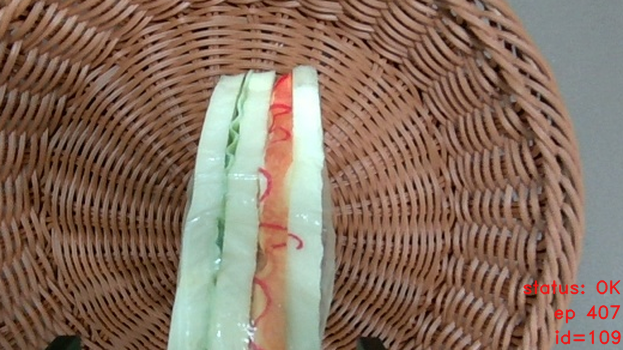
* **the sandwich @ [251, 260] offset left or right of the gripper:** Right by 1.0 centimetres.
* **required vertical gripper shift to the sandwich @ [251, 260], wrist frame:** Up by 3.0 centimetres.
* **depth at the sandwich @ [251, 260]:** 15.9 centimetres.
